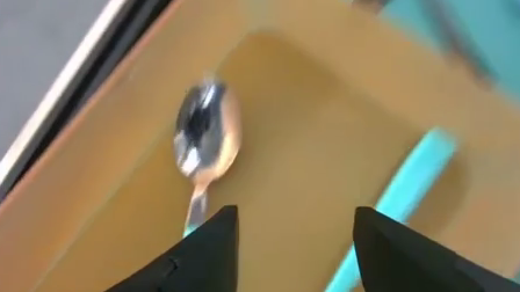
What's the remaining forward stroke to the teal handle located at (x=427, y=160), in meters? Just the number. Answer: 0.100
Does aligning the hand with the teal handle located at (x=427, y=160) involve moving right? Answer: Yes.
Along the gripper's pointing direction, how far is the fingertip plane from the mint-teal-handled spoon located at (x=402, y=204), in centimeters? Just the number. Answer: 8.9
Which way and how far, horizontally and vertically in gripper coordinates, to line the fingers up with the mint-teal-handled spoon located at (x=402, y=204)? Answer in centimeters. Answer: right by 6.6, down by 4.0
